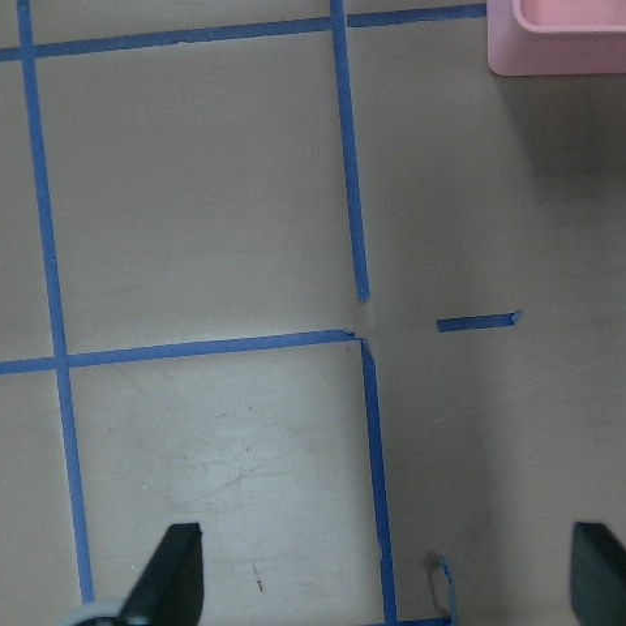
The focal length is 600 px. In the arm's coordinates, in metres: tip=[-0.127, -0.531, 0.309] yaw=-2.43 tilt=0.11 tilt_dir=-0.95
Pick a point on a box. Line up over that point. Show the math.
Box: pixel (603, 52)
Where the gripper would land: (359, 387)
Error right in the image: about 0.169 m
Error up in the image: about 0.234 m
Image right, in the arm's axes = (cos(yaw), sin(yaw)) = (cos(-2.43), sin(-2.43)) = (-0.757, -0.653)
Image up, in the arm's axes = (-sin(yaw), cos(yaw)) = (0.653, -0.757)
Move = error right * image right + error up * image up = 0.169 * (-0.757, -0.653) + 0.234 * (0.653, -0.757) = (0.025, -0.287) m
New position = tip + move = (-0.127, -0.531) + (0.025, -0.287) = (-0.102, -0.818) m
Distance to move = sqrt(0.025^2 + (-0.287)^2) = 0.288 m
Lined up before the move (within 0.02 m)? 0.288 >= 0.02, so no
